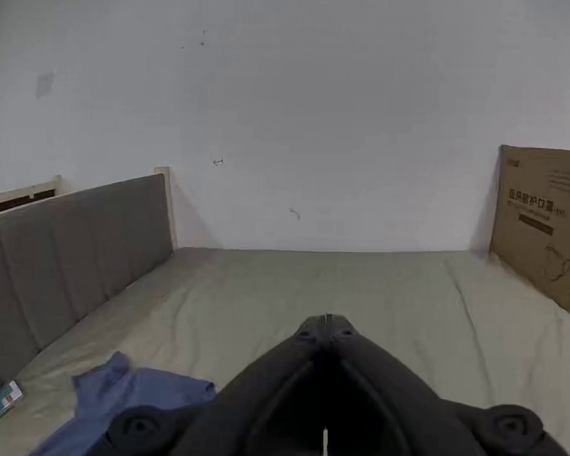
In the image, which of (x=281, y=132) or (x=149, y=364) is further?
(x=281, y=132)

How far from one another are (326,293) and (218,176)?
0.678 m

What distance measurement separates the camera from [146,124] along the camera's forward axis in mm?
1124

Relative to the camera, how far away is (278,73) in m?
0.966

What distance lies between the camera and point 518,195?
2.584 ft

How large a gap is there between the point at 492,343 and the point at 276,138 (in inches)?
39.66

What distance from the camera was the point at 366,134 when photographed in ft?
3.212

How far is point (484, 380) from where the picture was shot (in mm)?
385

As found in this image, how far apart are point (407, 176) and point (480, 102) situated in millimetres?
477

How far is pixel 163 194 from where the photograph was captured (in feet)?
3.699

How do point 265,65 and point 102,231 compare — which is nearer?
point 102,231

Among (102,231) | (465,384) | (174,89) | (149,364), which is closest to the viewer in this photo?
(465,384)

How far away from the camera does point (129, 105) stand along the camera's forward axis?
111.3cm

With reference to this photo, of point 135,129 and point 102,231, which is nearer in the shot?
point 102,231

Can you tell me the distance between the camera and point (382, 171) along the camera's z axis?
1011 millimetres

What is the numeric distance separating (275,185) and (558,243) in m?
1.090

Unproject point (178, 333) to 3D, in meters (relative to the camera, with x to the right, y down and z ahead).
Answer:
(-0.277, 0.269, 0.635)

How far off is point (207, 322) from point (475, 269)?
3.091 ft

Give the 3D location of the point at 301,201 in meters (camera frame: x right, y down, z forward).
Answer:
(0.068, -0.107, 1.105)

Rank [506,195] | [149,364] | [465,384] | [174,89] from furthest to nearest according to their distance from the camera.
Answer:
1. [174,89]
2. [506,195]
3. [149,364]
4. [465,384]

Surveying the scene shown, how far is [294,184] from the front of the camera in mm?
1090

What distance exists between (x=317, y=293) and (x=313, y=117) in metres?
0.663

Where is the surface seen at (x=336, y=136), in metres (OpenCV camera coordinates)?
(0.199, -0.361, 1.002)
